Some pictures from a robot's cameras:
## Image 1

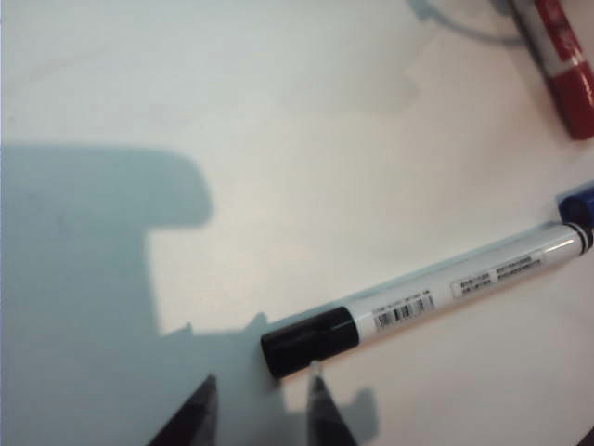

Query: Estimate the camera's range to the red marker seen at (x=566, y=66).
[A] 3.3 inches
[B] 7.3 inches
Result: [B] 7.3 inches
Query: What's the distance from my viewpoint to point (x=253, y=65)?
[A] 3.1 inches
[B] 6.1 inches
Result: [B] 6.1 inches
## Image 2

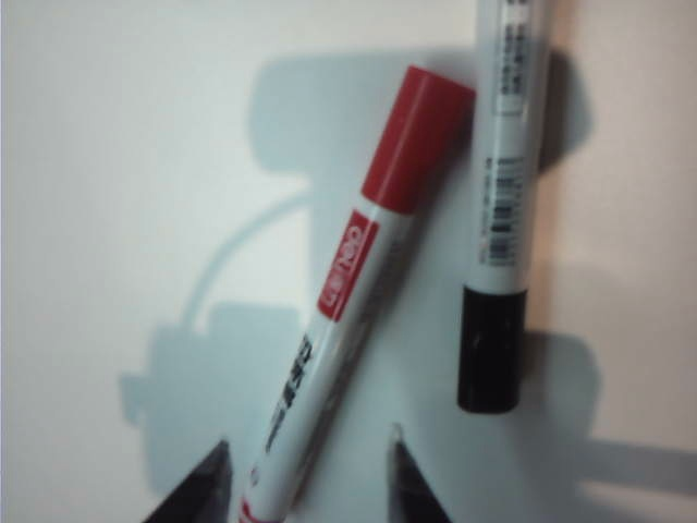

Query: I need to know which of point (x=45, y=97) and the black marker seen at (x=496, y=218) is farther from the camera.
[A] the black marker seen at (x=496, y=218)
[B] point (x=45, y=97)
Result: [B] point (x=45, y=97)
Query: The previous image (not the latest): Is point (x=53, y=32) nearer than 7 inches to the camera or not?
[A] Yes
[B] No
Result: [A] Yes
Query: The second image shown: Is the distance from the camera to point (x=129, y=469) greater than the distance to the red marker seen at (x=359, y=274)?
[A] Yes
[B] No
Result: [A] Yes
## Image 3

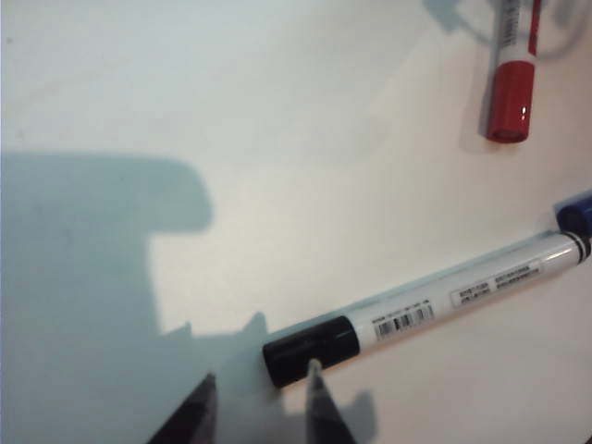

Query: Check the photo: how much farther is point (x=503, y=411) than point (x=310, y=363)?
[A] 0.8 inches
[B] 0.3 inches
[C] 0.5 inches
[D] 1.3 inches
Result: [D] 1.3 inches
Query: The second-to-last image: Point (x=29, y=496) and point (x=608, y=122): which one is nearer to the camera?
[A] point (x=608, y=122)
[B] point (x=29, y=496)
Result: [A] point (x=608, y=122)
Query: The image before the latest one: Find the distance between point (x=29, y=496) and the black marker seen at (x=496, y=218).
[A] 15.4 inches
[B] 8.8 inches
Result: [B] 8.8 inches
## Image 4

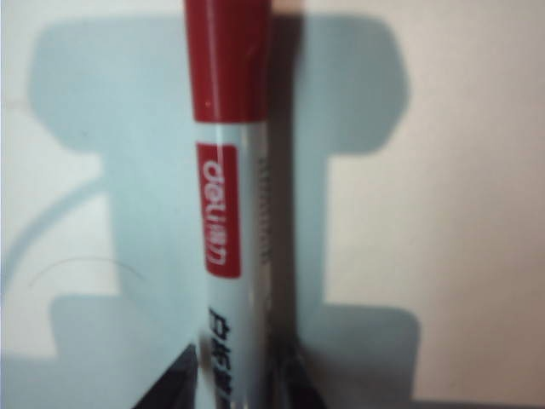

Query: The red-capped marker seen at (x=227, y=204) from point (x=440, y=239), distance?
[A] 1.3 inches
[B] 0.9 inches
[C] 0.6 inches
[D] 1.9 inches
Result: [D] 1.9 inches
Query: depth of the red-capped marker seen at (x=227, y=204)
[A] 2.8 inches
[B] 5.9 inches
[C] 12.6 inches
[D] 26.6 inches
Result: [A] 2.8 inches
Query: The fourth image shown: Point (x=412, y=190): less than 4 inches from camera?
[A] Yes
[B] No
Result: [A] Yes
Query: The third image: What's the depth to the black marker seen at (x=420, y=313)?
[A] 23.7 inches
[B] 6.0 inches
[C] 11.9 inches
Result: [B] 6.0 inches
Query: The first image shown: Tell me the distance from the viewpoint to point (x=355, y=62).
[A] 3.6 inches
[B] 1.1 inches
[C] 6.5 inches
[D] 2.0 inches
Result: [C] 6.5 inches
